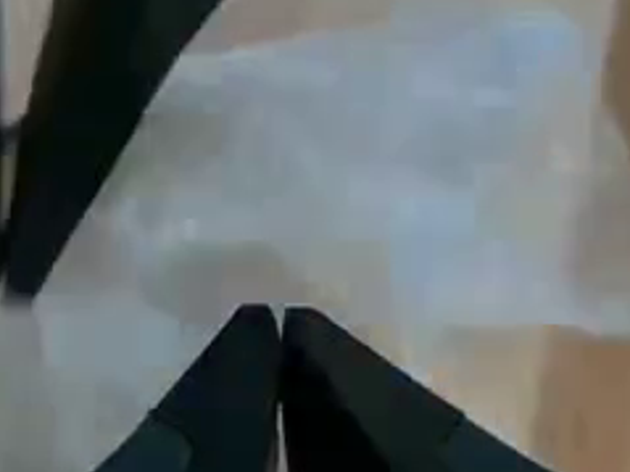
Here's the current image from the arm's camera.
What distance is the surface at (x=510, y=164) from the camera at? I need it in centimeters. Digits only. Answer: 23.7
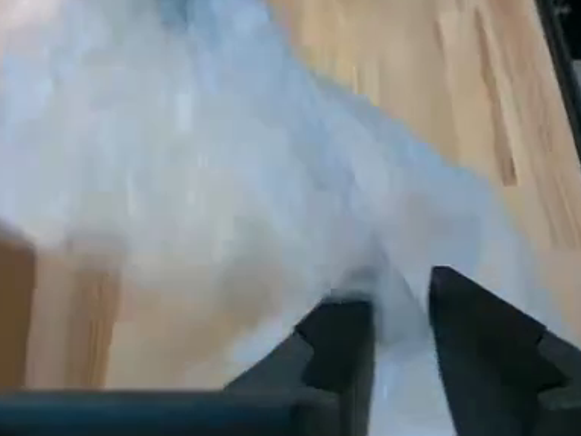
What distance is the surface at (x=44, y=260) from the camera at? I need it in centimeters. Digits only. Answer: 40.8
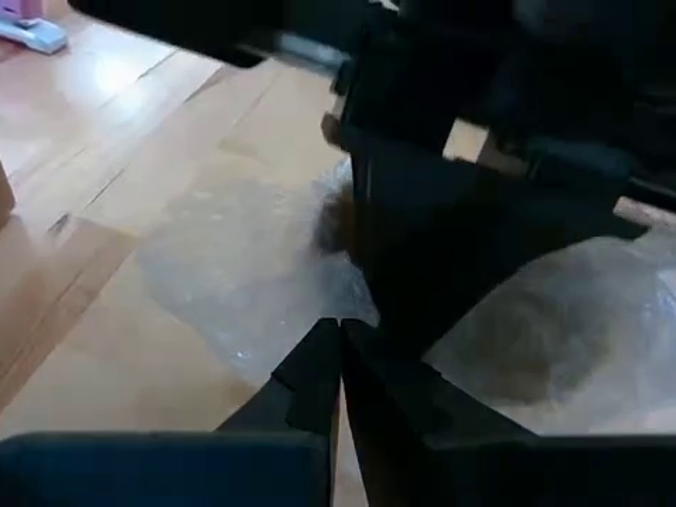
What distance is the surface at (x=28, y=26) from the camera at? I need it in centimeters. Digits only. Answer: 34.6
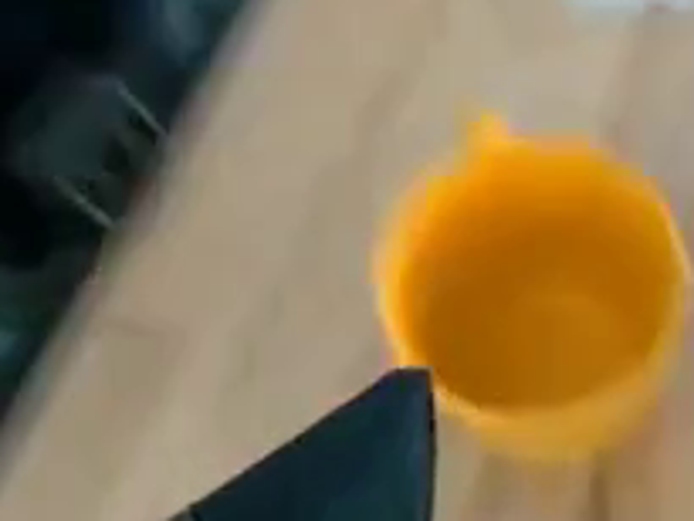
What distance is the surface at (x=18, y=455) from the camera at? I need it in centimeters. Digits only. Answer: 41.2
